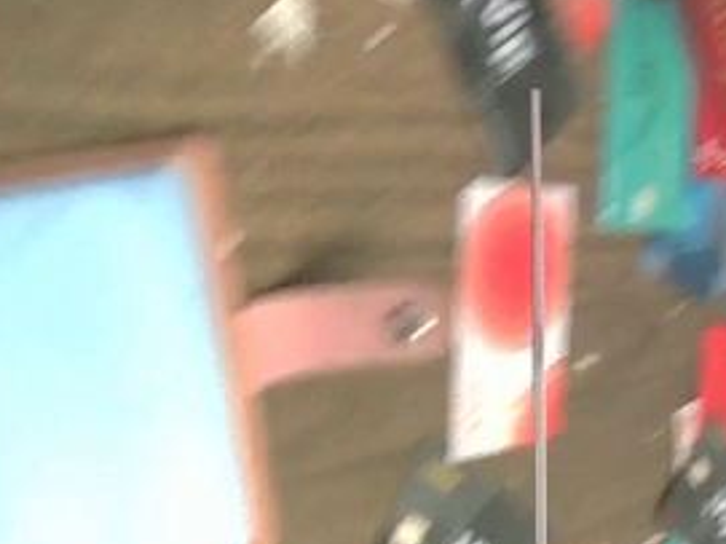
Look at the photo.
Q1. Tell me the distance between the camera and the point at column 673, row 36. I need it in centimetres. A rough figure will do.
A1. 39 cm.

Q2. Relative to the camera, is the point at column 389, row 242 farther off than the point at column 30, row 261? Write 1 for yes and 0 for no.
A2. 1

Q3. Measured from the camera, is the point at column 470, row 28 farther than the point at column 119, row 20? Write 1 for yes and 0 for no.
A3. 1

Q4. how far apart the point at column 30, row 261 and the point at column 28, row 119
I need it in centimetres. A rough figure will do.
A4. 3 cm.

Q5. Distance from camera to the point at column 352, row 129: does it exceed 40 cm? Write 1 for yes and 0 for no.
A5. 0

